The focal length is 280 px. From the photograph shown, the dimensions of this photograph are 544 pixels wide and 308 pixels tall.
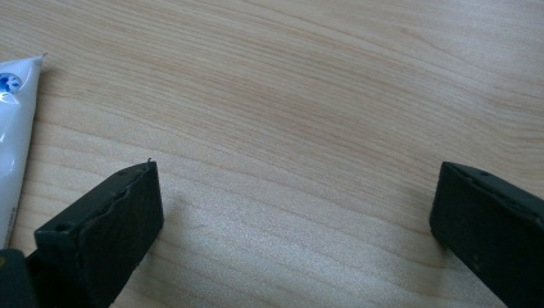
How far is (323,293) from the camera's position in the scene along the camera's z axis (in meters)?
0.087

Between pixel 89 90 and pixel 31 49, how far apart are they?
44 millimetres

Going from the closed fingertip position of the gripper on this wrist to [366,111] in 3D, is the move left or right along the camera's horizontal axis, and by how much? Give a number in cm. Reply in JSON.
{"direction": "right", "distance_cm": 3.2}

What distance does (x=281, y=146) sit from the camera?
111mm

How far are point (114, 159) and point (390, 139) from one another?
0.110 m

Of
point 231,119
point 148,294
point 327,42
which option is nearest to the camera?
point 148,294

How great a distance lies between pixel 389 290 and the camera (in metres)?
0.088

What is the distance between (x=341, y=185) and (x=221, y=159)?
0.153 ft

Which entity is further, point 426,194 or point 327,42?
point 327,42

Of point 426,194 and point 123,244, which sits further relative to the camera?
point 426,194

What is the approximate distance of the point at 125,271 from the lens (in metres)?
0.066

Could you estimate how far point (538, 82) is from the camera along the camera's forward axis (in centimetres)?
12.7

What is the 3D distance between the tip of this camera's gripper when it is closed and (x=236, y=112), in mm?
34

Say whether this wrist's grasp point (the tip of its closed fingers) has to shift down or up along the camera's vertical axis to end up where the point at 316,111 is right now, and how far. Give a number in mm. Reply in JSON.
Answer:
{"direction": "up", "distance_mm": 25}

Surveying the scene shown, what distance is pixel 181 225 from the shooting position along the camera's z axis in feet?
0.317

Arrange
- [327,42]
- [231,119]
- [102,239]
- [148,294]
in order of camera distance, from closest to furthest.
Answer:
1. [102,239]
2. [148,294]
3. [231,119]
4. [327,42]

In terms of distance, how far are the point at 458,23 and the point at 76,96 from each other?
19.0 centimetres

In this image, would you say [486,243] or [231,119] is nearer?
[486,243]

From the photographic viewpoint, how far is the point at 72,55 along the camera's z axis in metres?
0.134

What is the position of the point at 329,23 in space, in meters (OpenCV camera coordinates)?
(0.030, -0.067, 0.144)

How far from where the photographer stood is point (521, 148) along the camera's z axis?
0.111 meters

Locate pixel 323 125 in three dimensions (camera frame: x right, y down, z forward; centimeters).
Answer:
(2.2, -1.2, 11.6)

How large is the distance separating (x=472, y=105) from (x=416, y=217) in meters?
0.061

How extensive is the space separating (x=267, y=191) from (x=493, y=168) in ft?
0.289

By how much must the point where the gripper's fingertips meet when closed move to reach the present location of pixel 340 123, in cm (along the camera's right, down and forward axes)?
(2.0, -1.9, 0.4)

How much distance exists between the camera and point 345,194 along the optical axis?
0.102 metres

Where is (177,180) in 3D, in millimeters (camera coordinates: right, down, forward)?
(-35, 10, 104)
